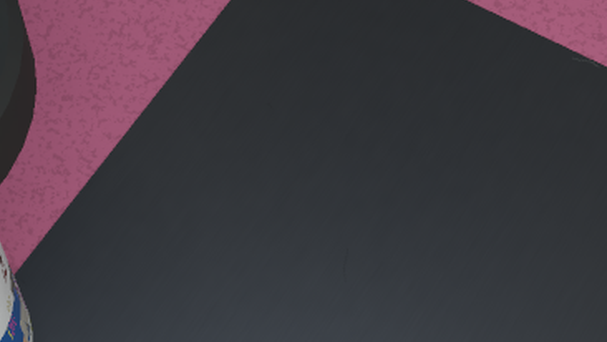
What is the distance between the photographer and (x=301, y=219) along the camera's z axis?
0.452 m

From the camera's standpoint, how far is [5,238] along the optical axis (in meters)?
0.448

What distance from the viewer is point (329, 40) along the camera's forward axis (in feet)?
1.603

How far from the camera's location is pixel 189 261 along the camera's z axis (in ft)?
1.457
